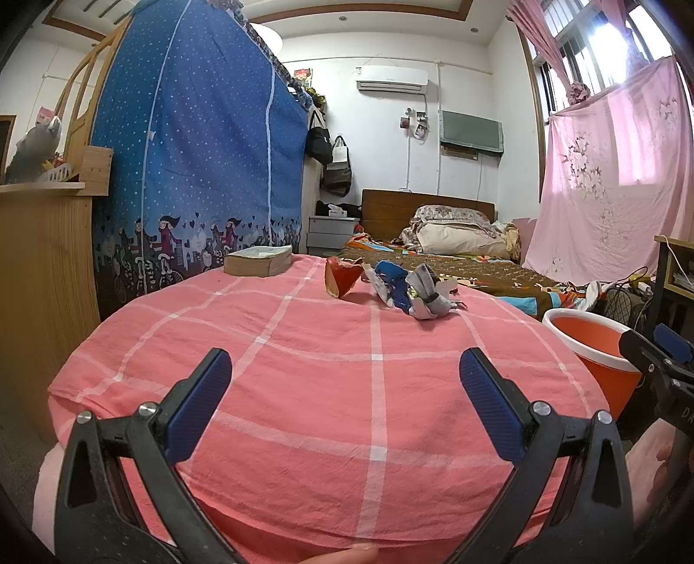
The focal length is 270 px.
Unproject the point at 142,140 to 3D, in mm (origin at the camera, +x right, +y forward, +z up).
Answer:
(-584, 541, 398)

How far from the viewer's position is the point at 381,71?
7.379 feet

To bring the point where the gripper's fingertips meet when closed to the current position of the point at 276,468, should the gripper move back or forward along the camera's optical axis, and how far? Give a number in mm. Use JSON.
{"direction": "back", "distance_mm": 20}

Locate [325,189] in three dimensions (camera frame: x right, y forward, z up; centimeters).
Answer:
(-16.7, 267.6, 90.8)

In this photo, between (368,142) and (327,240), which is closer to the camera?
(327,240)

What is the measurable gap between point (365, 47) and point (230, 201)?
2884 mm

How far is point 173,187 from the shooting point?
687 millimetres

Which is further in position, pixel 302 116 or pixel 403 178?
pixel 403 178

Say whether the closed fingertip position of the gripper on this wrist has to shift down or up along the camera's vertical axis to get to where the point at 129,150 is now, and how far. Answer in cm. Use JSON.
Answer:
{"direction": "up", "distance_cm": 41.3}

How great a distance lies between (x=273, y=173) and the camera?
1.35 m

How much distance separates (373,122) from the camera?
2.54 m

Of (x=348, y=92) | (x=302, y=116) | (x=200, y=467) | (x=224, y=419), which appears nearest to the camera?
(x=200, y=467)

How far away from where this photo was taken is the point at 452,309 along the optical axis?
31.1cm

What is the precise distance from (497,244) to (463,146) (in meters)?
1.19

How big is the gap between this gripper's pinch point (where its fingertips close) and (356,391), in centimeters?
6.9

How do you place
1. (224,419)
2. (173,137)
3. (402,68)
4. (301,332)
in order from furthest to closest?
(402,68), (173,137), (301,332), (224,419)

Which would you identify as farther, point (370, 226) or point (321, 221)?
point (370, 226)

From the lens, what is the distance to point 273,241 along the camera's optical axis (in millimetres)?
1441

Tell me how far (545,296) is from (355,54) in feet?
10.57

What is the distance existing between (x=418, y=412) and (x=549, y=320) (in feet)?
1.25

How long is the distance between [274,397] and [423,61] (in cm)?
348.1

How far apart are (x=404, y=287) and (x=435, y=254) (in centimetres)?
180.1

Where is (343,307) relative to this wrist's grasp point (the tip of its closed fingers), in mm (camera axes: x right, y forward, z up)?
(2, 179, -1)

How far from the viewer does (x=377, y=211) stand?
2.61 m

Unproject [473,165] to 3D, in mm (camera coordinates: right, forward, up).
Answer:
(1423, 2450, 1204)

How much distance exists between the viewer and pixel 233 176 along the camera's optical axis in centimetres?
98.5

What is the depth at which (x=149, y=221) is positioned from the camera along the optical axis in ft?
2.05
